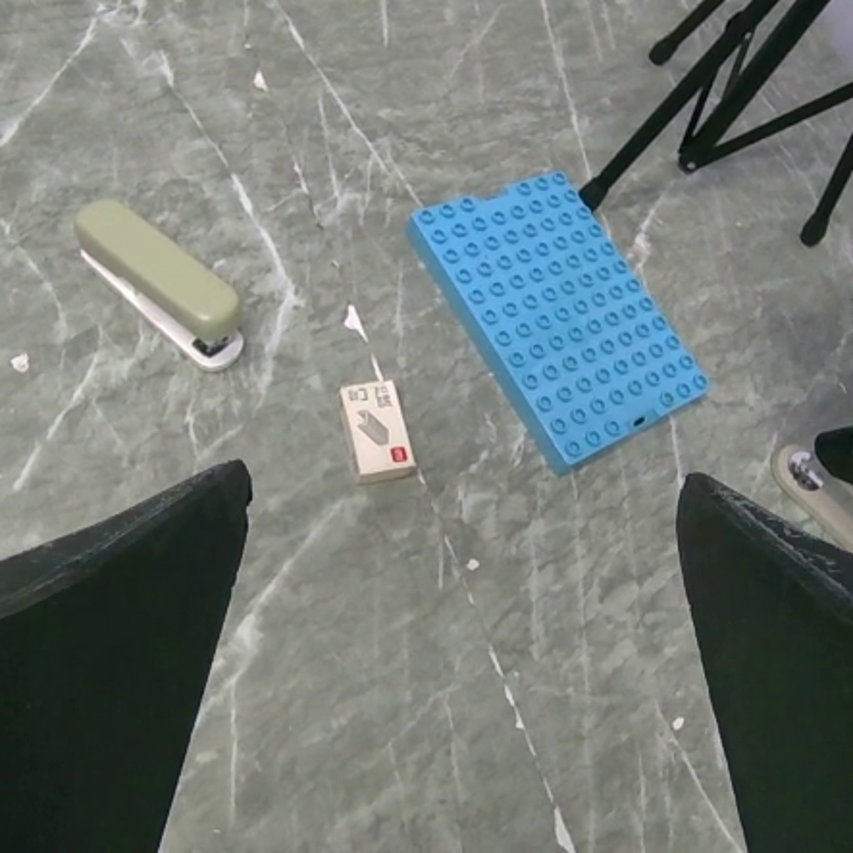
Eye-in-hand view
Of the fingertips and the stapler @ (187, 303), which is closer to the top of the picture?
The stapler @ (187, 303).
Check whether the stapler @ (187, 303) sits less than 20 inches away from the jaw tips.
Yes.
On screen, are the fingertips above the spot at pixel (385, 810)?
Yes.
